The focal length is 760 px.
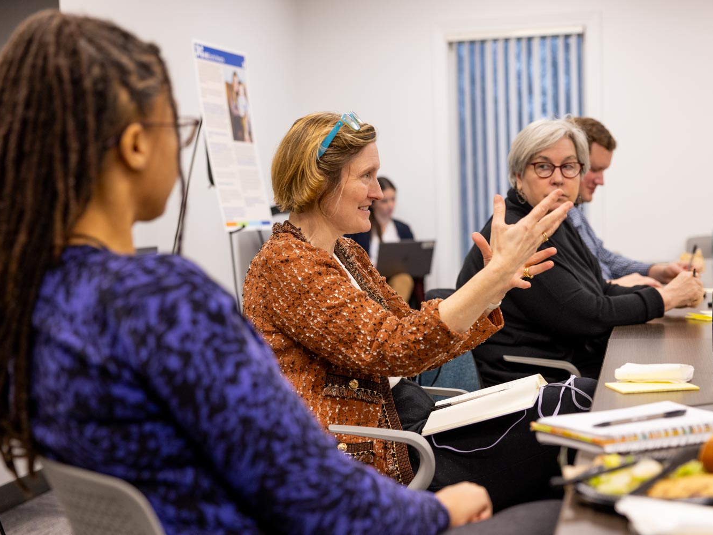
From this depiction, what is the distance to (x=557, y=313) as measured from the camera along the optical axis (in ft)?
7.52

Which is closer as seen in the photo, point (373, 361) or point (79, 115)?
point (79, 115)

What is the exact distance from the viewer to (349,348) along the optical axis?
1.52 m

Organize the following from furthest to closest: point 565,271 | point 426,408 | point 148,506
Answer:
1. point 565,271
2. point 426,408
3. point 148,506

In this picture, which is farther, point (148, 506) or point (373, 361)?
point (373, 361)

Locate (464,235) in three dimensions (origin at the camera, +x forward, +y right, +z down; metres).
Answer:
(6.36, 0.90, -0.27)

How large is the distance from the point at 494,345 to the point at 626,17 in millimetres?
4232

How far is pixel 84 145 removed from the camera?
785 millimetres

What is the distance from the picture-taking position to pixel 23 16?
318 centimetres

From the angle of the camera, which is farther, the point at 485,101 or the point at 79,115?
the point at 485,101

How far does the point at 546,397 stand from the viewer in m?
1.66

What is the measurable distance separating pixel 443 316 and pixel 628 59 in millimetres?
4931

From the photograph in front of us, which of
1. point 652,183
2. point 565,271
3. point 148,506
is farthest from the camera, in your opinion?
point 652,183

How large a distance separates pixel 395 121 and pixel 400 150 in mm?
235

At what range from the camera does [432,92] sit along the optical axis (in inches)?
239

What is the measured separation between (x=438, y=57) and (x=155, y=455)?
5665 millimetres

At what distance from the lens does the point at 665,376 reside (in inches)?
58.4

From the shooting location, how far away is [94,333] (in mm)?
747

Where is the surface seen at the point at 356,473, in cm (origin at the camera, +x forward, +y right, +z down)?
(83, 0, 23)

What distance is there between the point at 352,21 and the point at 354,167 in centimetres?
469

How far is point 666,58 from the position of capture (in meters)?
5.69

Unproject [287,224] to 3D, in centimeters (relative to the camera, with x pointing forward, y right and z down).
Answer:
(177, -16, -10)

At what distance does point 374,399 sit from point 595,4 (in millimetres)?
5022
